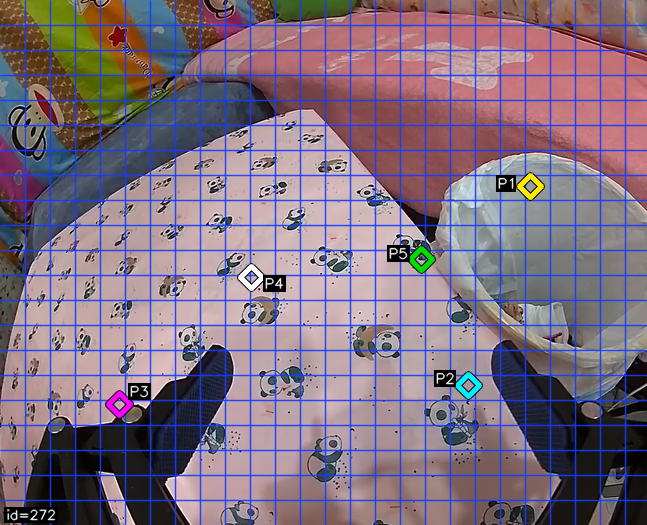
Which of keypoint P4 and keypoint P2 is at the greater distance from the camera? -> keypoint P4
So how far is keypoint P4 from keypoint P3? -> approximately 18.3 centimeters
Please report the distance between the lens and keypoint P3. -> approximately 23.2 centimeters
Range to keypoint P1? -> approximately 31.0 centimeters
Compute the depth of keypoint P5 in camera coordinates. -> approximately 25.6 centimeters
